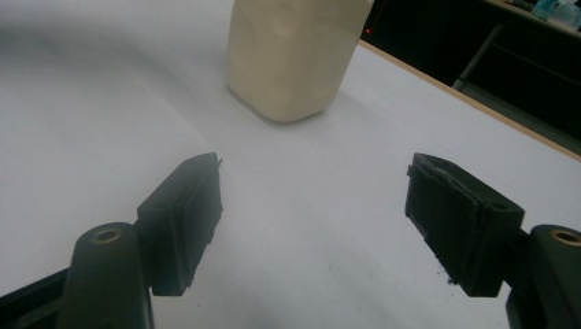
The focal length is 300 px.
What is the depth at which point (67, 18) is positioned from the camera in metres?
0.286

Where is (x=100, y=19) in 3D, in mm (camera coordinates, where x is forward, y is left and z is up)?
(301, 193, 147)

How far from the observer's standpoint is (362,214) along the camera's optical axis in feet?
0.636

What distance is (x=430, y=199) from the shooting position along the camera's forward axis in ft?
0.291

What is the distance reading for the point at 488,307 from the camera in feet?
0.542

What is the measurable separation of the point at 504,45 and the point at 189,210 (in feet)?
5.509

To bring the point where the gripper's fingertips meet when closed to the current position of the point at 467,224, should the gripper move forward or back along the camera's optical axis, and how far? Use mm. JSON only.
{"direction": "back", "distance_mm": 39}

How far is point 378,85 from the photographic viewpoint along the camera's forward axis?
1.192 ft

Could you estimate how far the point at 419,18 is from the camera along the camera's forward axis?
1479mm

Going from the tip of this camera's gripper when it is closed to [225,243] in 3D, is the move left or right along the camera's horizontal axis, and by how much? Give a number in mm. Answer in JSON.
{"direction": "left", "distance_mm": 42}

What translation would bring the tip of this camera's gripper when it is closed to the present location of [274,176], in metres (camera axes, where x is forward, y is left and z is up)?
(0.087, 0.019, -0.001)

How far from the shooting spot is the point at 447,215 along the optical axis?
81 millimetres

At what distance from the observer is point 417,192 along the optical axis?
9.6cm

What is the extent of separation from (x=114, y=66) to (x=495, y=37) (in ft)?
5.218

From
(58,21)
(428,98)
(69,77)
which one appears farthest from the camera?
(428,98)

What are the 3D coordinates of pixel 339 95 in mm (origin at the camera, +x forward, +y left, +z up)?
(315, -52, 73)

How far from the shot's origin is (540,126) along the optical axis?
54.08 inches

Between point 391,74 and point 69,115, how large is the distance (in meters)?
0.361

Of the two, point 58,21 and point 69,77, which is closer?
point 69,77

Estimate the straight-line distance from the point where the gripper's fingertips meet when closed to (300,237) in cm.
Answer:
6.6

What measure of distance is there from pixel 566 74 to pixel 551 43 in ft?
1.824

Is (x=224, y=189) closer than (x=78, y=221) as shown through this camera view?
No

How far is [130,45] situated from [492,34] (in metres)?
1.550

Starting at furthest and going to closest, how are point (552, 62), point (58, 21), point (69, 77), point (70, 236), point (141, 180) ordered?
point (552, 62) > point (58, 21) > point (69, 77) > point (141, 180) > point (70, 236)

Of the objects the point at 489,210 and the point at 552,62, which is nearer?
the point at 489,210

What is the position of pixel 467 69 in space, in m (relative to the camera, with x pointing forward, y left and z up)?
(1.437, -0.864, 0.461)

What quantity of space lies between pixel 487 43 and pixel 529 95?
311mm
